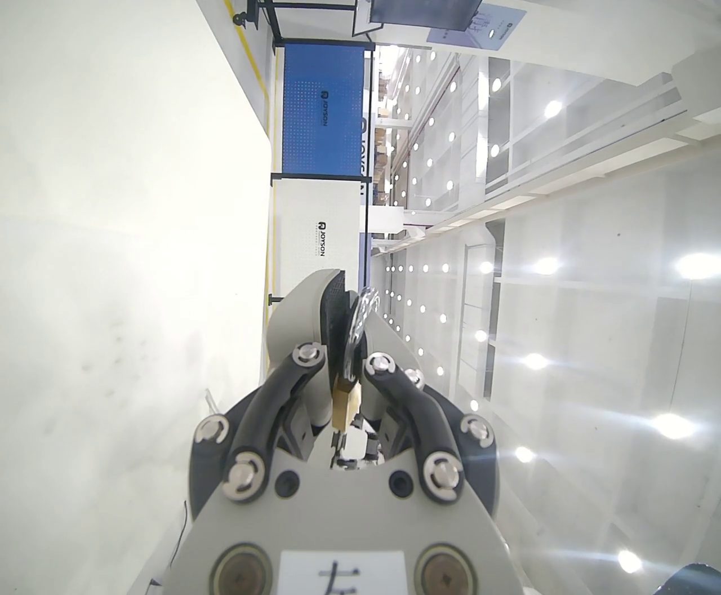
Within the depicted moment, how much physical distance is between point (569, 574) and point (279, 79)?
7.436 m

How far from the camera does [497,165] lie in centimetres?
464.7

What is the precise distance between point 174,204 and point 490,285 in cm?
564.2

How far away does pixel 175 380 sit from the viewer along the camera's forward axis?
11.59 inches

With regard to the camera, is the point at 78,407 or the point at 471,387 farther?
the point at 471,387

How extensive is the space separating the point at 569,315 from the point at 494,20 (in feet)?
12.015

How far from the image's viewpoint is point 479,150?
4793 millimetres

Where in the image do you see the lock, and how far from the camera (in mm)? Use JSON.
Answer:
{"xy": [343, 407], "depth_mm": 118}

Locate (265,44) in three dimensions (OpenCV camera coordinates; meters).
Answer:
(-0.784, -2.342, 2.348)

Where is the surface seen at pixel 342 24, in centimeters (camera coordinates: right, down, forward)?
(-7.9, -261.4, 242.1)

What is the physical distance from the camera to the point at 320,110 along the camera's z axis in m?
2.765

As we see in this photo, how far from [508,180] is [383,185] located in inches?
122.74

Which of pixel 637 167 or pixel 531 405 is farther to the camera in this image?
pixel 531 405

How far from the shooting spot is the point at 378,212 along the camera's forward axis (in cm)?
616.5

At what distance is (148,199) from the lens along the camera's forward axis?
0.230 m

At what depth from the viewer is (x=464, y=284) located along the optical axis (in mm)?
5735

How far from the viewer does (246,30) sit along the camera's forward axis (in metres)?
1.900

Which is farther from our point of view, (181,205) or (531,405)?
(531,405)
